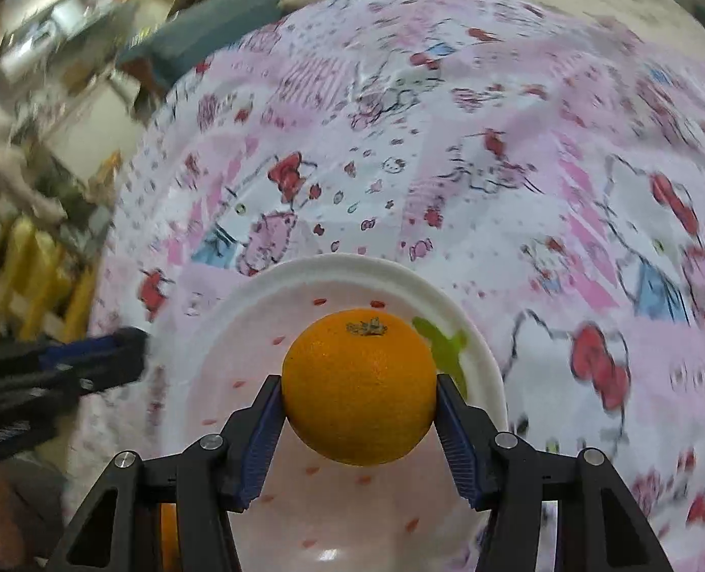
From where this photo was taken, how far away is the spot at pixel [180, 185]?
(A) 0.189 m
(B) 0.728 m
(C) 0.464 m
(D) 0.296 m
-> (D) 0.296 m
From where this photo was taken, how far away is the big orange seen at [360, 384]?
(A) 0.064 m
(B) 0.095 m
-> (B) 0.095 m
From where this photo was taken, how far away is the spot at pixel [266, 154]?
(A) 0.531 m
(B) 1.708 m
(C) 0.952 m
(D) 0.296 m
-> (D) 0.296 m
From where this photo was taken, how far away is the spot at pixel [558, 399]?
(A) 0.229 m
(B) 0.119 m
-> (B) 0.119 m
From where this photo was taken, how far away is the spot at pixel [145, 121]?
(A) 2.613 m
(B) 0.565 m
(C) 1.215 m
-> (B) 0.565 m
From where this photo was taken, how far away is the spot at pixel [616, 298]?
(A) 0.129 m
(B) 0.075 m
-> (A) 0.129 m
